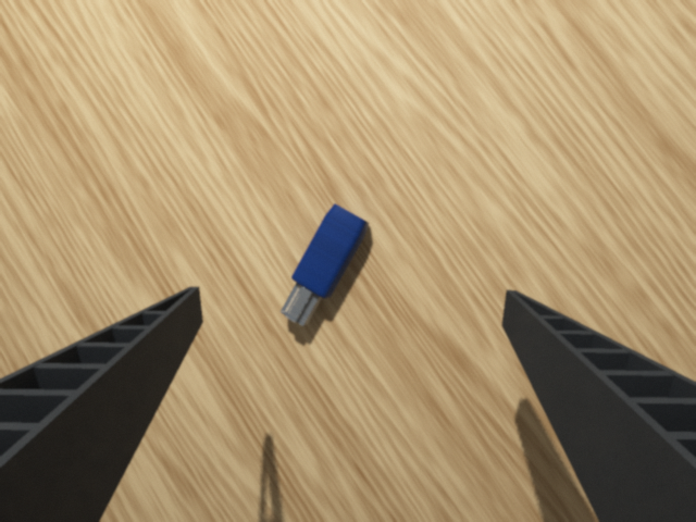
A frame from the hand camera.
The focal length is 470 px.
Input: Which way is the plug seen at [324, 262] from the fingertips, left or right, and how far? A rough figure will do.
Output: left: 1 cm
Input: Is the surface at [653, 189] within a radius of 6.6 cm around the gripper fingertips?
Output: nope
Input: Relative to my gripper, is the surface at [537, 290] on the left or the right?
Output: right
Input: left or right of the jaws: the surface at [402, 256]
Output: right
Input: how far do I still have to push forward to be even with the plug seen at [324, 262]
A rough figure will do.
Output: 4 cm
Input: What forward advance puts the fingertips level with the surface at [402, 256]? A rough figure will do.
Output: 5 cm
